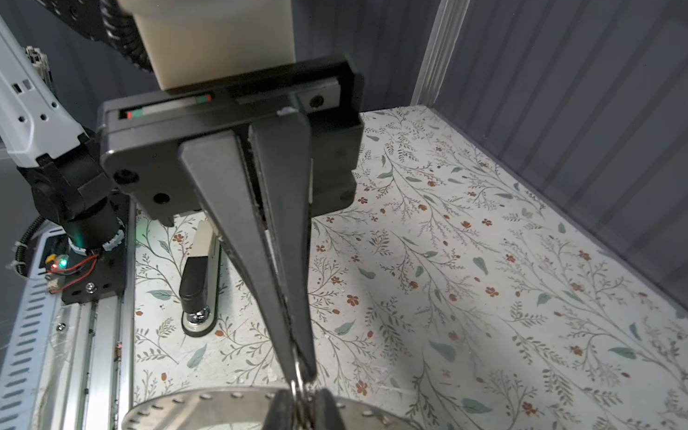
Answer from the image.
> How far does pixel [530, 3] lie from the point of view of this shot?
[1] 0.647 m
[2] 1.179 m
1
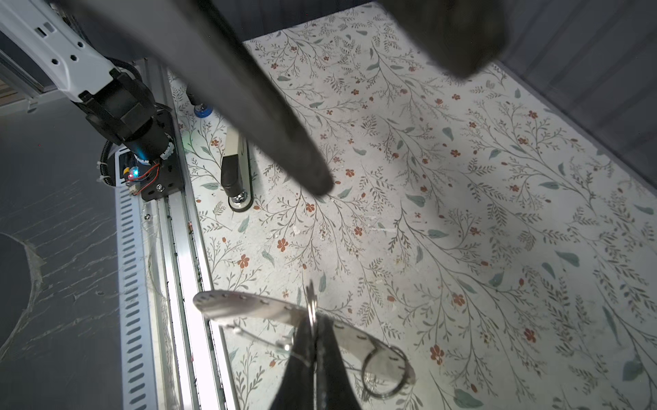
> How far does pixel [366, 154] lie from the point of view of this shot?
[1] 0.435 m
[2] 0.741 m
1
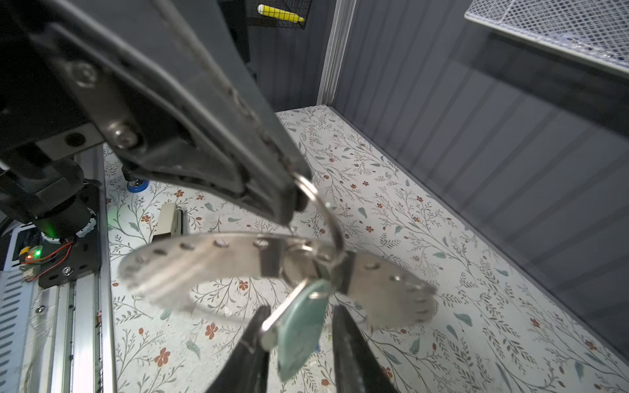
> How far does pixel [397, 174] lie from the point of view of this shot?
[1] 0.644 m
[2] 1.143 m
1
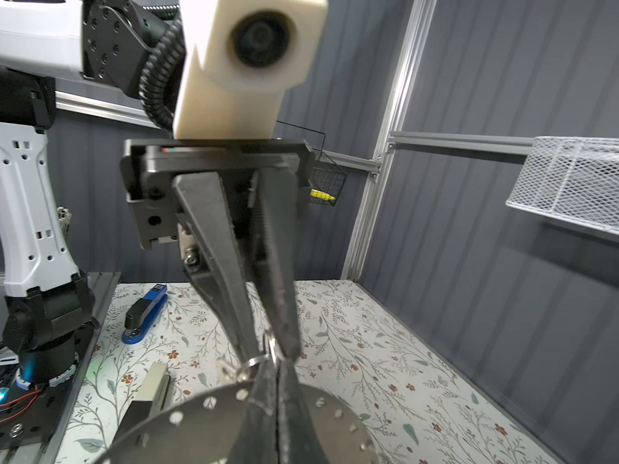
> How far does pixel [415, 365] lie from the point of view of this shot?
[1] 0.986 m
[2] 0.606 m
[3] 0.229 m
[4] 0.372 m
2
